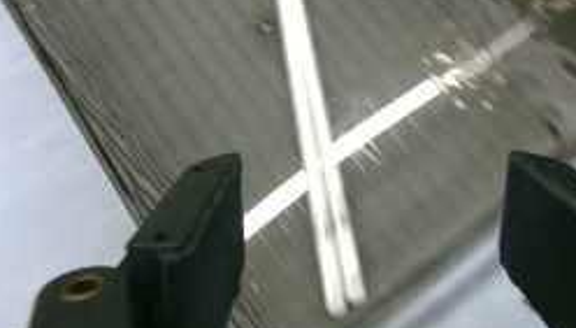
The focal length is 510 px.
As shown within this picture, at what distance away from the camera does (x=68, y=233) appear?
0.224 metres

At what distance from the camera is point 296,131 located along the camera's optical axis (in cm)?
22.2

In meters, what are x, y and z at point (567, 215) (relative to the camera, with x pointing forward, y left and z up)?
(0.072, -0.042, -0.008)

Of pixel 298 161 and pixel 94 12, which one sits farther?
pixel 94 12

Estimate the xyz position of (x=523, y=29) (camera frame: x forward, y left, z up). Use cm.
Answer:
(22.5, -11.0, 6.3)

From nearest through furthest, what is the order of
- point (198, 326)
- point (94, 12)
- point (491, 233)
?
point (198, 326), point (491, 233), point (94, 12)

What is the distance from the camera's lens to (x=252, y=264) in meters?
0.209

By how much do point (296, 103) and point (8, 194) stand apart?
13.2 cm

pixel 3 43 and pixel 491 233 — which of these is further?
pixel 3 43

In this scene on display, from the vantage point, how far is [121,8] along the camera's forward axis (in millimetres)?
250

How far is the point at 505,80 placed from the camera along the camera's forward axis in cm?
22.0

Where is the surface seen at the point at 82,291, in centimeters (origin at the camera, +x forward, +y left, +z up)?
(6.8, 2.6, -1.7)

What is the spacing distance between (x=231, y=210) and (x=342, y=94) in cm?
14.8

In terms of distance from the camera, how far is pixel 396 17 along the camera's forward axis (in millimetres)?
233

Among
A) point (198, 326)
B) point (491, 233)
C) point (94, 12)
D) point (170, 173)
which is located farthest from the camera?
point (94, 12)

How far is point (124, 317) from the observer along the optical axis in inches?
2.43

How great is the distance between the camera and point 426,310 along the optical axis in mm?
199

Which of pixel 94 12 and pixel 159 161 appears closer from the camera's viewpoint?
pixel 159 161

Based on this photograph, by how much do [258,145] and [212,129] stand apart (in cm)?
2.2

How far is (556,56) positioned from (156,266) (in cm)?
21.6

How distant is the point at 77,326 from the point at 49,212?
18.4 centimetres

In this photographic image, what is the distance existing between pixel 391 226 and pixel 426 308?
0.035 metres

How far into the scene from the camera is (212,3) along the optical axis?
0.804ft
